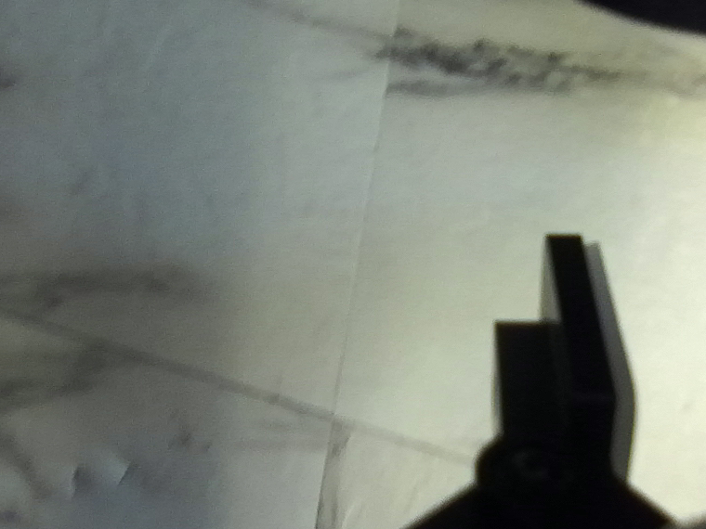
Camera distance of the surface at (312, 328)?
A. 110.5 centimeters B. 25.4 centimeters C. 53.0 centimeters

B

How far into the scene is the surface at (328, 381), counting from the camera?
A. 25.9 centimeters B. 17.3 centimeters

A

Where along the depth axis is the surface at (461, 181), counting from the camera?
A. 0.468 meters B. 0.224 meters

B

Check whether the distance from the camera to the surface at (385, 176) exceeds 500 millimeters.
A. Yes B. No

B

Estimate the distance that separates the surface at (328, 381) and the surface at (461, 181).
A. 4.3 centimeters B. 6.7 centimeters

B

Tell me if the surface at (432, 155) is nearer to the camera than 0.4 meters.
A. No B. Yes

B

